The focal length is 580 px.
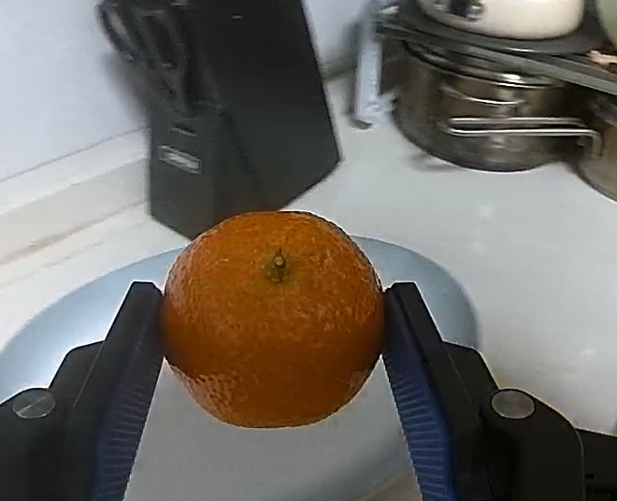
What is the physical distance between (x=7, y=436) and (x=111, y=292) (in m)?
0.324

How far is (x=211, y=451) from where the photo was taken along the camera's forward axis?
30.1 centimetres

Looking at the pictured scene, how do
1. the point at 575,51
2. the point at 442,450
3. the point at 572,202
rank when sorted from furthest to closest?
the point at 572,202
the point at 575,51
the point at 442,450

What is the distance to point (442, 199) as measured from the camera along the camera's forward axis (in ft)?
1.700

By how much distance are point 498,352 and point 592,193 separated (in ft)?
0.818

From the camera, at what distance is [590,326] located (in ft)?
1.250

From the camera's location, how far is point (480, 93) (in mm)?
505

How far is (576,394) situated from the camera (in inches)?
13.16

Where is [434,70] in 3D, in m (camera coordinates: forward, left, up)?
(0.526, -0.123, 0.170)

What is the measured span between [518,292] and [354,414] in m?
0.169

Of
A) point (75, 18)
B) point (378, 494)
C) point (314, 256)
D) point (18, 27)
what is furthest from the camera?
point (75, 18)

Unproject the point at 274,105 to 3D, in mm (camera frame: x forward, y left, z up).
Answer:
(427, 26, 110)

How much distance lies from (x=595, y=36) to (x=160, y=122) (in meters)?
0.421

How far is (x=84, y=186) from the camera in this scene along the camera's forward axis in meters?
0.453

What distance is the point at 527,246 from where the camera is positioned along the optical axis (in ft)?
1.509

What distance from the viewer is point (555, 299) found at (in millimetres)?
407

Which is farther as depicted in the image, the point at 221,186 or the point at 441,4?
the point at 441,4

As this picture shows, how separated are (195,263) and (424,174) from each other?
0.467m

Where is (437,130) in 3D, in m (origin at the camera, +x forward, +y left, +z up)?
(0.551, -0.128, 0.116)

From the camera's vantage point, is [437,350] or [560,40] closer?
[437,350]

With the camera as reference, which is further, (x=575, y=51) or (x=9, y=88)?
(x=575, y=51)

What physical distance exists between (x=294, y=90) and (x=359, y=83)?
16.0 centimetres

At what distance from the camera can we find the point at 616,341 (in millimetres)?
367
